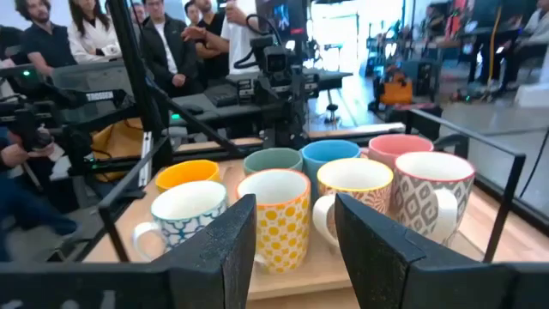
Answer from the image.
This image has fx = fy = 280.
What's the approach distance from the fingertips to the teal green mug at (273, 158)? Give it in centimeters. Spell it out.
thirty-three centimetres
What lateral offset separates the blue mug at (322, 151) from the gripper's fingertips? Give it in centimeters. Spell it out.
right seven centimetres
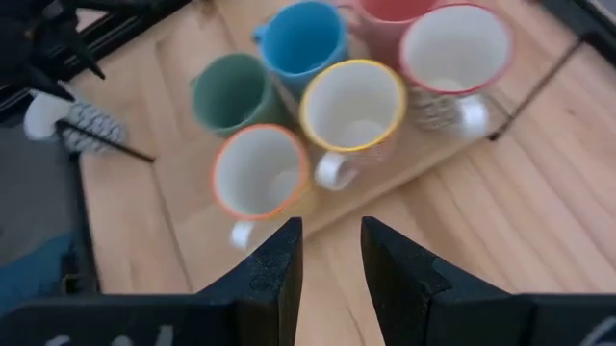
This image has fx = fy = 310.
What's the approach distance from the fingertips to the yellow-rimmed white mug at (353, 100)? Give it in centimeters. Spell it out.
nineteen centimetres
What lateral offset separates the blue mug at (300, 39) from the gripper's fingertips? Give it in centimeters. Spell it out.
left two centimetres
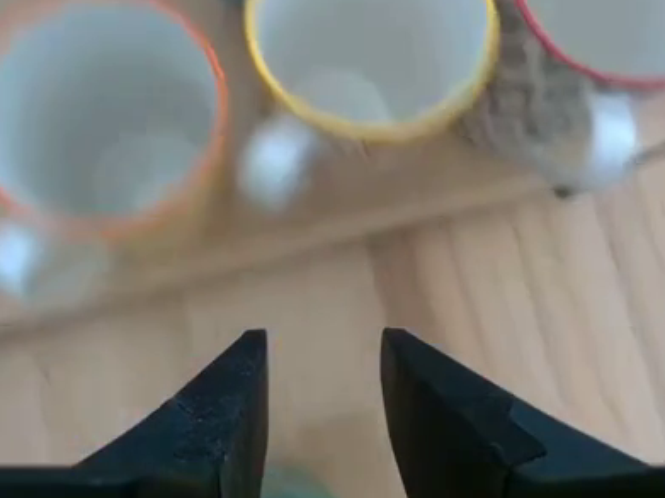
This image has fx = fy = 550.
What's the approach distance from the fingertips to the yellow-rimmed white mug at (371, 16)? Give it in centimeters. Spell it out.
thirteen centimetres
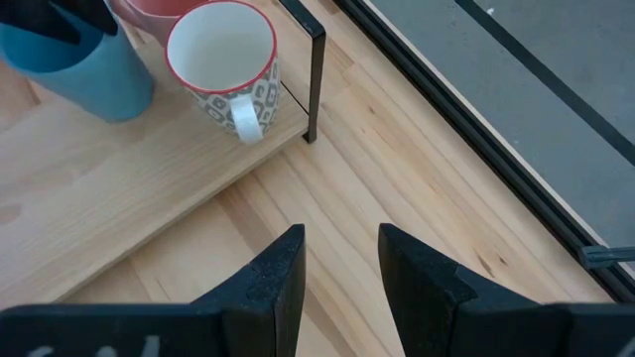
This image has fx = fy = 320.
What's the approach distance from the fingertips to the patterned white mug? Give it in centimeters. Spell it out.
twenty centimetres
